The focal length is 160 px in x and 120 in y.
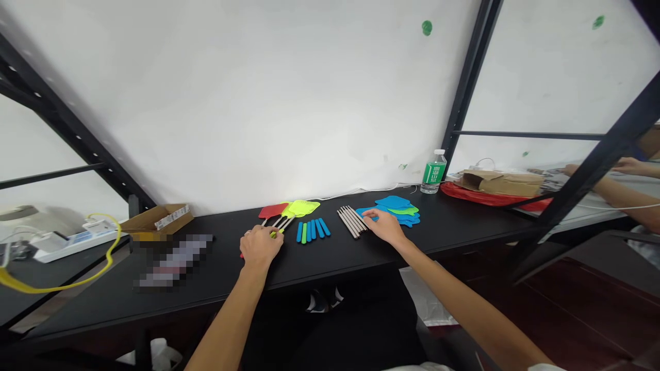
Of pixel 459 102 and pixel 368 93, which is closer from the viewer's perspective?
pixel 368 93

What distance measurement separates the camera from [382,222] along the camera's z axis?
407 millimetres

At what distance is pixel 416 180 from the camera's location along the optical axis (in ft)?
2.567

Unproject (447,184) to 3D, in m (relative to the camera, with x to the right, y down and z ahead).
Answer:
(0.461, -0.008, 0.662)

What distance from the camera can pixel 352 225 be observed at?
492mm

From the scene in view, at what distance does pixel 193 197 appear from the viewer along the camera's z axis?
0.605 meters

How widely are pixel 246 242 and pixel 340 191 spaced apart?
0.413m

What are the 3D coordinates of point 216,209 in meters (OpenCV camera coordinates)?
(-0.452, 0.119, 0.636)

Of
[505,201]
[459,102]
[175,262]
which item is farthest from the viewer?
[459,102]

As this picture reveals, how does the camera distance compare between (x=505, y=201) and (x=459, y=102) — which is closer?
(x=505, y=201)

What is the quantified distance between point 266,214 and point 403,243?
1.485 feet

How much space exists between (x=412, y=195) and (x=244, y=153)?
2.267 ft

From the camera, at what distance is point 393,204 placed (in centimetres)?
58.7

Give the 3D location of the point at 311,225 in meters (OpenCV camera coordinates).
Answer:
(-0.068, 0.159, 0.504)

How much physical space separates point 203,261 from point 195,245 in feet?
0.229

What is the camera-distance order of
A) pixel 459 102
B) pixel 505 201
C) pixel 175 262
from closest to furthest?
1. pixel 175 262
2. pixel 505 201
3. pixel 459 102

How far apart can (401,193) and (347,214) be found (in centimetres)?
32.2

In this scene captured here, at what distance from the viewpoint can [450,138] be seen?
2.151ft

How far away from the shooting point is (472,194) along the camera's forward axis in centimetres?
56.8

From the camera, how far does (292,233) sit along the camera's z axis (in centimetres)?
47.7

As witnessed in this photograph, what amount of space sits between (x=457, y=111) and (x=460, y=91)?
0.079 meters

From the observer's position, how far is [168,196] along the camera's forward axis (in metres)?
0.589
